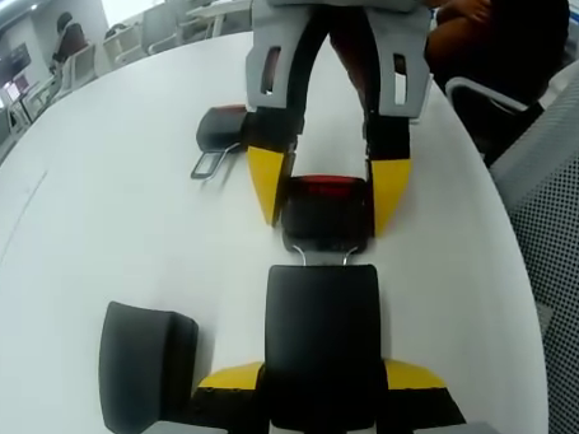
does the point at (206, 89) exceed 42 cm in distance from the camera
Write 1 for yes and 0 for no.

0

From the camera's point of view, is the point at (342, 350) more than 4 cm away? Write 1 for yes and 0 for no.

1

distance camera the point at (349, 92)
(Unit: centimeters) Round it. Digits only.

28

